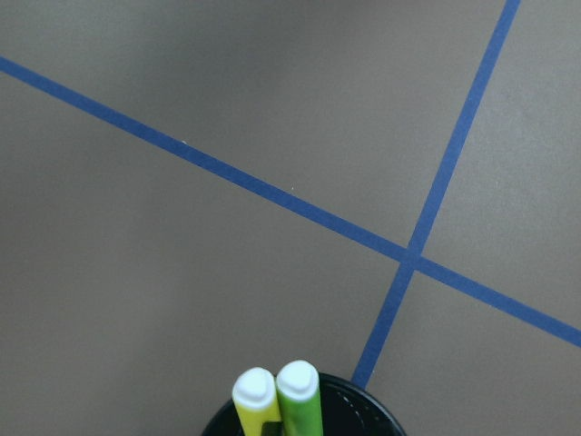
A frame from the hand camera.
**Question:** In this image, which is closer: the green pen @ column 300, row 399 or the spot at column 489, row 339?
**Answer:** green pen @ column 300, row 399

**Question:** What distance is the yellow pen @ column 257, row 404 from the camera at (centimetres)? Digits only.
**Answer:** 16

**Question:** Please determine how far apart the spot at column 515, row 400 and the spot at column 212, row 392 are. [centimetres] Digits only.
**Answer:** 18

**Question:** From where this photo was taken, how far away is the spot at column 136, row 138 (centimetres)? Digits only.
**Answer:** 29

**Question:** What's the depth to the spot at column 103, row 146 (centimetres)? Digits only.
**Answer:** 29

